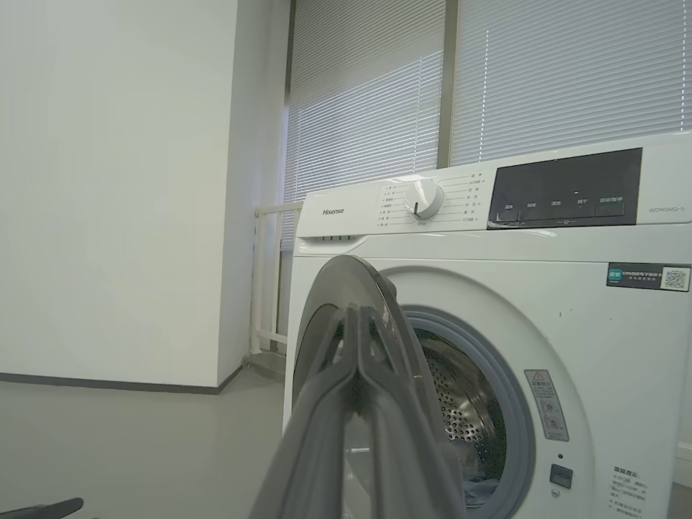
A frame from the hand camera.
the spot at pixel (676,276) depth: 11.5 inches.
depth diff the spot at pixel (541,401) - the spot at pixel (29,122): -40.3 inches.
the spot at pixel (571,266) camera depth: 13.5 inches.
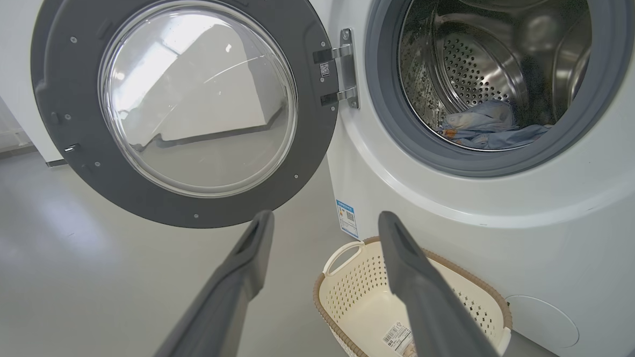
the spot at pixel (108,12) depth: 12.7 inches.
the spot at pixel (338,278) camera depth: 19.9 inches.
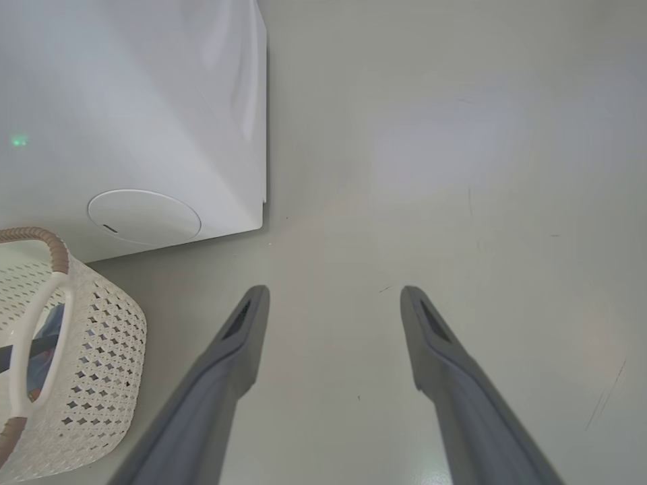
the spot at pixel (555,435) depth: 9.6 inches.
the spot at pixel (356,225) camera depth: 14.5 inches.
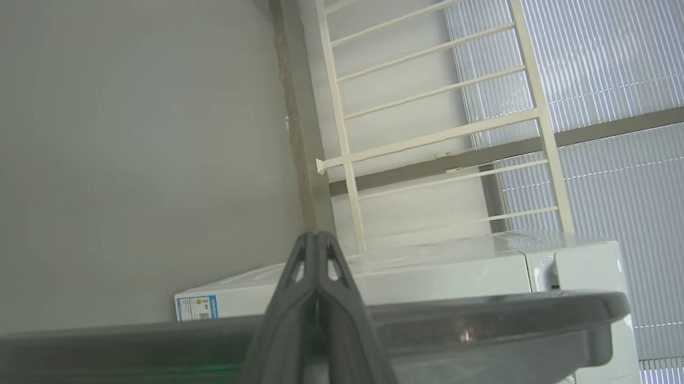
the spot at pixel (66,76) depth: 19.8 inches.
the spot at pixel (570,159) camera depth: 43.5 inches.
